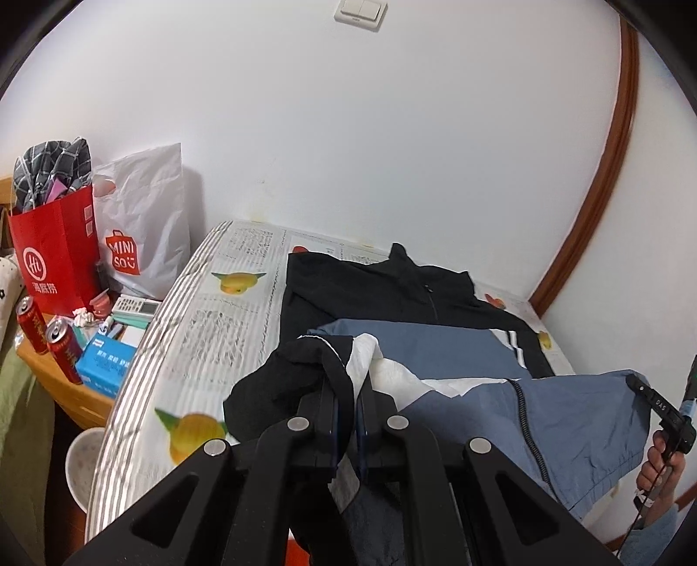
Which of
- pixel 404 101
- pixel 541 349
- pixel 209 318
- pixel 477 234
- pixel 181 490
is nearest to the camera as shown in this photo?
pixel 181 490

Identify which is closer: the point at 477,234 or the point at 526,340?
the point at 526,340

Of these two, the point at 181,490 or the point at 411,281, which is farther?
the point at 411,281

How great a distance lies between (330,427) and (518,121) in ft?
2.299

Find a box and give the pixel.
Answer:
(106, 361)

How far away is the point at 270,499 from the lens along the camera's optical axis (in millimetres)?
45

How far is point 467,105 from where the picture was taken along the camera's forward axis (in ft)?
1.344

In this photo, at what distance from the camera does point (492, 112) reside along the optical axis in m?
0.415

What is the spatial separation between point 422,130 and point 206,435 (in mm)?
604

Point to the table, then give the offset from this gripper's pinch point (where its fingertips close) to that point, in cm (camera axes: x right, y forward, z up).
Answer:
(209, 330), offset (-16.4, 16.5, -0.2)

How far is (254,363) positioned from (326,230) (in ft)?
1.221

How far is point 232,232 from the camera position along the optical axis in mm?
484

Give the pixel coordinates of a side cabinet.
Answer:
[57,383]

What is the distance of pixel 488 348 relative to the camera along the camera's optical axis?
0.426 m

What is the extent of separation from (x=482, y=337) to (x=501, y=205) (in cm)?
35.1

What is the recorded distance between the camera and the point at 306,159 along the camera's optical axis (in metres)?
0.477

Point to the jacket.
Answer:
(435, 348)

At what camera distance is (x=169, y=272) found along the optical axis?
0.470 metres

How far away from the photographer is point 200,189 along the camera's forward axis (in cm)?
48.4

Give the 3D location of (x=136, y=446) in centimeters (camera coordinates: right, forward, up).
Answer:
(-18.9, 16.0, -13.3)

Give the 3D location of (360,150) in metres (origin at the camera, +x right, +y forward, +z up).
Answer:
(0.031, 0.474, 0.298)
